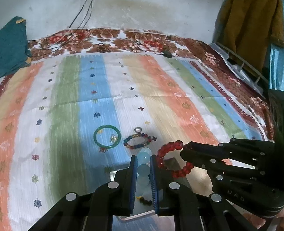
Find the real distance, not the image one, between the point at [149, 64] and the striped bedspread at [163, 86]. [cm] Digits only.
21.1
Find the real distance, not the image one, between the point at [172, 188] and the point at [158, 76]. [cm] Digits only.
61.7
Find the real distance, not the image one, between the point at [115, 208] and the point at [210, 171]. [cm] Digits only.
10.9
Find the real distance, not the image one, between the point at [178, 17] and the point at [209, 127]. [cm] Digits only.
101.5
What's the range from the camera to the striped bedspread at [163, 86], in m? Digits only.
0.572
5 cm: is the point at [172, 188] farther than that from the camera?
yep
